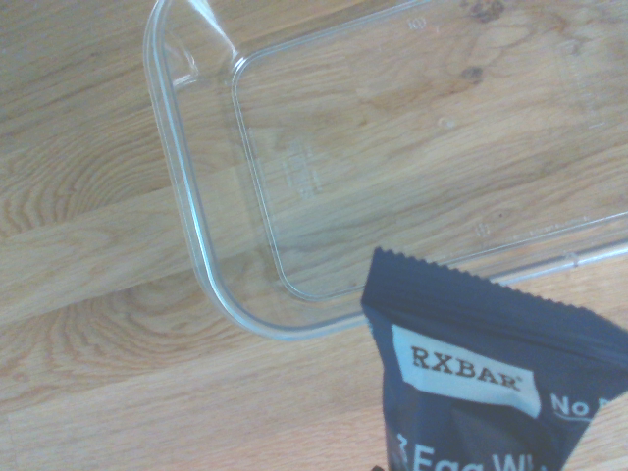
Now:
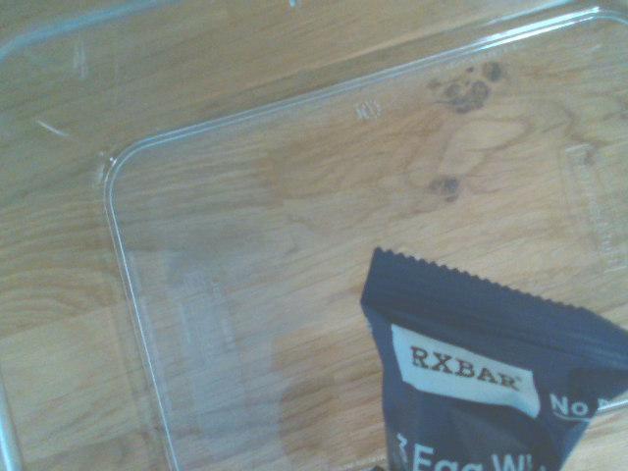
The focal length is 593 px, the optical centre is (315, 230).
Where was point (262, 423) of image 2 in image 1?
[342, 241]
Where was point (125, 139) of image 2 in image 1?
[245, 52]
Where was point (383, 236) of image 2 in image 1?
[427, 111]
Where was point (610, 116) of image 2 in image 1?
[592, 20]
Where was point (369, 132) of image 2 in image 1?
[417, 39]
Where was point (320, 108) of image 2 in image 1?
[382, 24]
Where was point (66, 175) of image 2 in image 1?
[206, 77]
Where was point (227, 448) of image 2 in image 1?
[317, 259]
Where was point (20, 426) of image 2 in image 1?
[175, 247]
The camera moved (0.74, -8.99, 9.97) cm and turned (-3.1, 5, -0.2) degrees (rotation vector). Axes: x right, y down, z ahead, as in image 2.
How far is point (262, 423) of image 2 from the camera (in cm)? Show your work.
Match in image 1: (342, 241)
Lens distortion: small
Without the rotation = (342, 241) rotated by (3.1, -5, 0.2) degrees = (290, 209)
Shift in y = 209 - 423 = -214 px
Pixels from centre = 209 - 230 = -21 px
Depth = (focal length * move down - pixels from centre * move ahead) / shift = (593 * (-8.99) - (-21) * 9.97) / (-214) = (-5331.07 - (-209.37)) / (-214) = -5121.7 / (-214) = 23.9 cm
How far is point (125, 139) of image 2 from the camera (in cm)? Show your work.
Match in image 1: (245, 52)
Lens distortion: small
Without the rotation = (245, 52) rotated by (3.1, -5, 0.2) degrees = (191, 13)
Shift in y = 13 - 139 = -126 px
Pixels from centre = 13 - 230 = -217 px
Depth = (focal length * move down - pixels from centre * move ahead) / shift = (593 * (-8.99) - (-217) * 9.97) / (-126) = (-5331.07 - (-2163.49)) / (-126) = -3167.58 / (-126) = 25.1 cm
